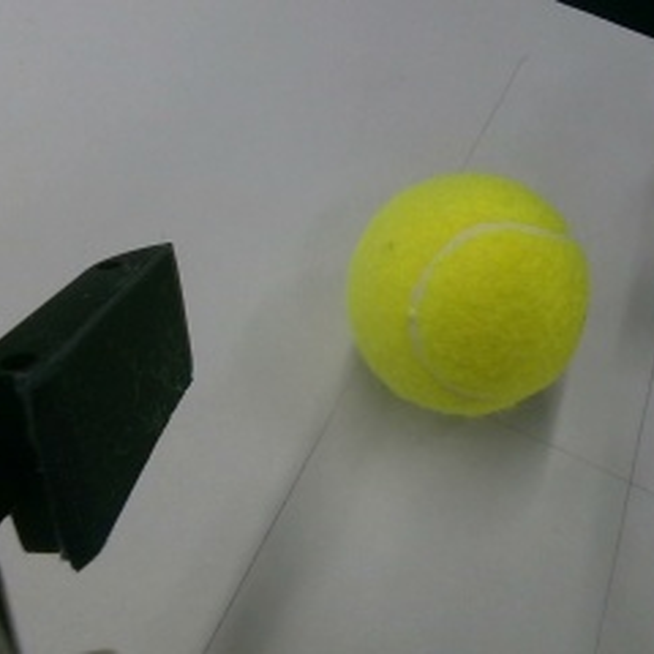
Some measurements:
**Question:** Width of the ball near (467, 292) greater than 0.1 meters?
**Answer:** Nope

